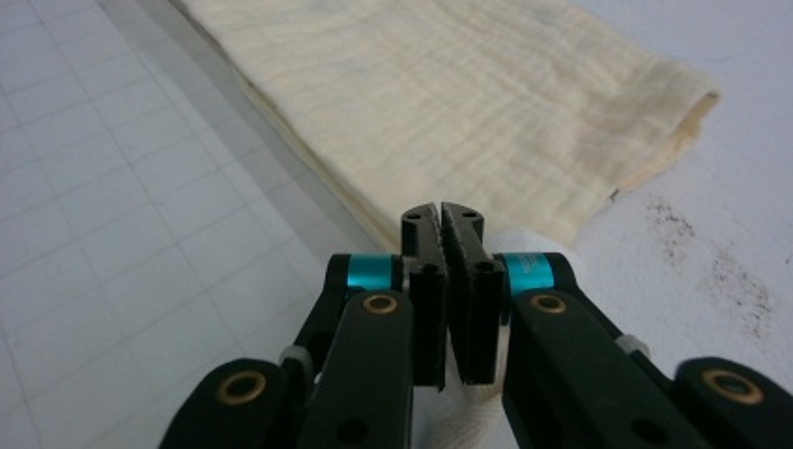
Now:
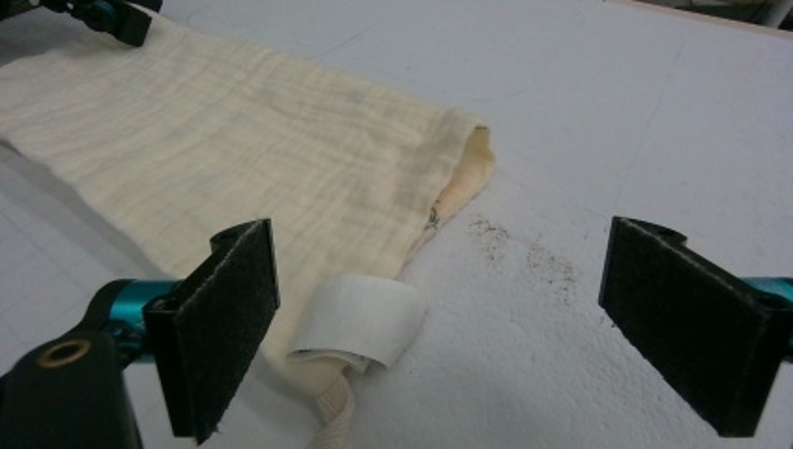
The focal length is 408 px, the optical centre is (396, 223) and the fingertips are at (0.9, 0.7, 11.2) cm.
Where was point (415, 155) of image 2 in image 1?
[607, 107]
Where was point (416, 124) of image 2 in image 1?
[615, 69]
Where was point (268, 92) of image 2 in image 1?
out of view
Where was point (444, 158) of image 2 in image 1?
[653, 121]
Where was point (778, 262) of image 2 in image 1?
out of view
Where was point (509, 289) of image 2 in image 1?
[688, 297]
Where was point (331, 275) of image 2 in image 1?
[503, 226]
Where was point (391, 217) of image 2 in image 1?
[570, 176]
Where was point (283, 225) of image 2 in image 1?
[442, 149]
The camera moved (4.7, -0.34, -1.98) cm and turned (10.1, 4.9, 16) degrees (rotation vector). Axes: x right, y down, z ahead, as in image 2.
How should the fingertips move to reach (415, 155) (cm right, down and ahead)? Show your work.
In image 1: (607, 107)
Lens distortion: small
Without the rotation = (607, 107) rotated by (-10.1, -4.9, -16) degrees = (530, 139)
Disparity in x = 530 − 415 = 115 px
Pixels from centre = 530 − 396 = 134 px
Depth = (focal length × move right − pixels from centre × move ahead) / disparity = (408 × 4.7 − 134 × (-1.98)) / 115 = (1917.6 − (-265.32)) / 115 = 2182.92 / 115 = 19.0 cm
Right of the camera = (x − centre x) × depth / focal length = (415 − 396) × 19.0 / 408 = 0.9 cm
Down from the camera = (y − centre y) × depth / focal length = (155 − 223) × 19.0 / 408 = -3.2 cm
Offset = (right, down, depth) − fingertips = (0.9, -3.2, 19.0) − (0.9, 0.7, 11.2) = (0.0, -3.9, 7.8) cm
Is that point where the fingertips would close? no
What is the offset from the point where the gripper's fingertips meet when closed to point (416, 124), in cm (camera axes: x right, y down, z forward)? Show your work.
In image 1: (615, 69)
Lens distortion: small
Without the rotation = (615, 69) rotated by (-10.1, -4.9, -16) degrees = (525, 106)
Disparity in x = 525 − 416 = 109 px
Pixels from centre = 525 − 396 = 129 px
Depth = (focal length × move right − pixels from centre × move ahead) / disparity = (408 × 4.7 − 129 × (-1.98)) / 109 = (1917.6 − (-255.42)) / 109 = 2173.02 / 109 = 19.9 cm
Right of the camera = (x − centre x) × depth / focal length = (416 − 396) × 19.9 / 408 = 1.0 cm
Down from the camera = (y − centre y) × depth / focal length = (124 − 223) × 19.9 / 408 = -4.8 cm
Offset = (right, down, depth) − fingertips = (1.0, -4.8, 19.9) − (0.9, 0.7, 11.2) = (0.1, -5.5, 8.7) cm
Is that point where the fingertips would close? no
